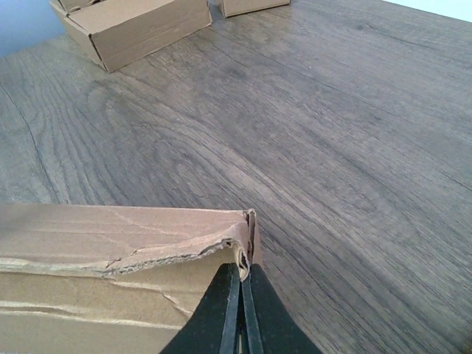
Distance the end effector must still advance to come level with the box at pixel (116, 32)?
13.6 inches
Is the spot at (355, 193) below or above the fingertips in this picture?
above
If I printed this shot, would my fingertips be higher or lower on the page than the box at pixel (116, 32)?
lower
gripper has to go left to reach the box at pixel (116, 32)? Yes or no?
yes
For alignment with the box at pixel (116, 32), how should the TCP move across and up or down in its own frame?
left by 6.3 inches, up by 3.3 inches
